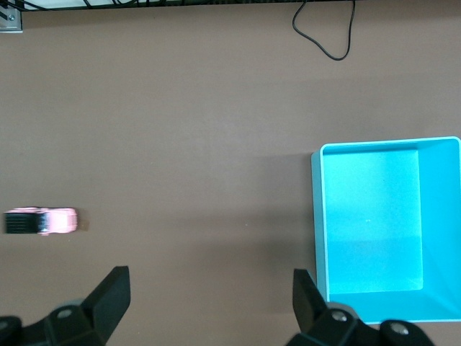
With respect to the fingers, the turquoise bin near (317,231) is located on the right.
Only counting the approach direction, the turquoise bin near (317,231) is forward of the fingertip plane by 0.377 meters.
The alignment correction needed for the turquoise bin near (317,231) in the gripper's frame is 0.183 meters right and 0.097 meters down.
